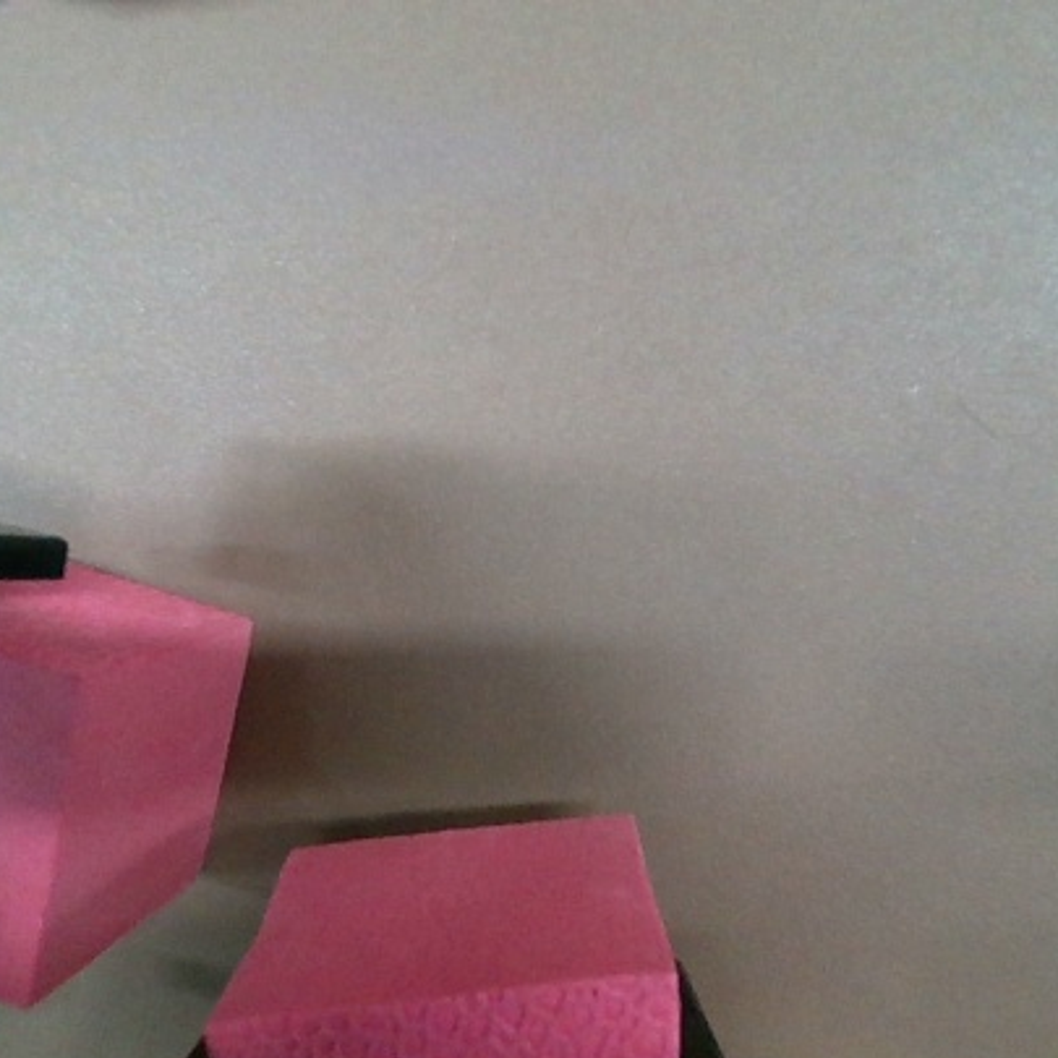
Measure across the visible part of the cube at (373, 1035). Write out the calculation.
Actual size ≈ 5.8 cm
Endpoints: (205, 1035), (683, 1035)
Size in the image = 683 − 205 = 478 px
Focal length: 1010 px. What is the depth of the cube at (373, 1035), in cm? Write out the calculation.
Depth = focal length × actual size ÷ size in the image = 1010 × 5.8 ÷ 478 = 12.3 cm
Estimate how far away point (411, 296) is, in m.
0.197
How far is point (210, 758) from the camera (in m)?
0.206
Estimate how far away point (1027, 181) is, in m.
0.176
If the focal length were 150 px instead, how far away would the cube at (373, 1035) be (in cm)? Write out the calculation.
Depth = focal length × actual size ÷ size in the image = 150 × 5.8 ÷ 478 = 1.8 cm
